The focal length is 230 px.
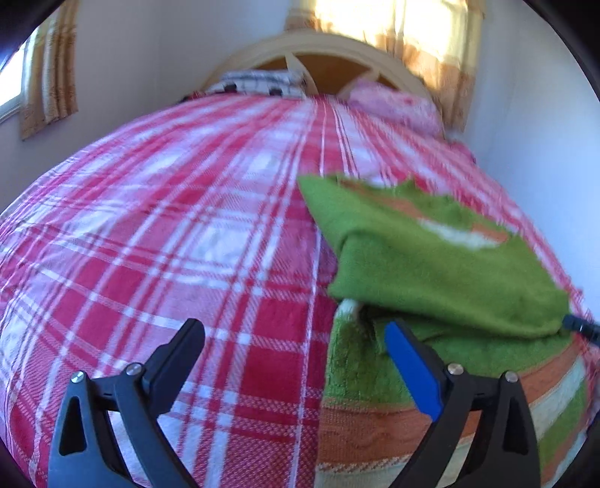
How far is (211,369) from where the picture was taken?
0.370 ft

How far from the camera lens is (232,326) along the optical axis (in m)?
0.136

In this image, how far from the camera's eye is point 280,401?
106 mm

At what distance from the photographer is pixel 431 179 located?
0.399 metres

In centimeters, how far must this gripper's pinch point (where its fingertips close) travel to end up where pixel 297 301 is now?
2.7

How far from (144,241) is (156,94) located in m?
2.082

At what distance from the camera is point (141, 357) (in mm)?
106

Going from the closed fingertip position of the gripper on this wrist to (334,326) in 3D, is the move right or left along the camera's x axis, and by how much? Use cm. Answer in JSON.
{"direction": "right", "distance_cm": 2.5}

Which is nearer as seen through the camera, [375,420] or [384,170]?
[375,420]

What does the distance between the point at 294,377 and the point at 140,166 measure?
1.199 feet

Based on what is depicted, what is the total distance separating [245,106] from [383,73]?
1161 millimetres

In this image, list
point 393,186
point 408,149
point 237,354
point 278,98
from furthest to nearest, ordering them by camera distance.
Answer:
point 278,98 → point 408,149 → point 393,186 → point 237,354

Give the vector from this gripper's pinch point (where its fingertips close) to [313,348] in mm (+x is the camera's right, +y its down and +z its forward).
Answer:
(13, 22, 2)

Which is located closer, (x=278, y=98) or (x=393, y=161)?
(x=393, y=161)

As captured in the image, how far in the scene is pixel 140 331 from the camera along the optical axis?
11.9cm

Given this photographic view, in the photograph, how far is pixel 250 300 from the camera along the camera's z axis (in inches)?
5.99

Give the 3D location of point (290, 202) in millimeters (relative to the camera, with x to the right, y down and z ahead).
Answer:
(-2, -58, 246)

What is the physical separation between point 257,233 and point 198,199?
0.086 m

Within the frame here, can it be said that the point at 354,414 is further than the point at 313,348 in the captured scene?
No

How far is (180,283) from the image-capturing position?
15.1 centimetres

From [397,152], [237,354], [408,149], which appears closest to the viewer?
[237,354]

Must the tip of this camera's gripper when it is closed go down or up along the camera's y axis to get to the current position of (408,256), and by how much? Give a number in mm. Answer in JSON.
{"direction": "up", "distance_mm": 34}

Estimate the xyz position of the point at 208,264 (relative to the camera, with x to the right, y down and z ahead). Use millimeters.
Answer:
(-65, 7, 169)

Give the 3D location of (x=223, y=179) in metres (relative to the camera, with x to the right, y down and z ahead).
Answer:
(-0.086, -0.094, 0.263)

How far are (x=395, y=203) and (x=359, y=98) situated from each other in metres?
1.196

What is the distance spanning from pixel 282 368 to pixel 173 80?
216.1 cm

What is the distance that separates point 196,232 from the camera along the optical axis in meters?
0.192
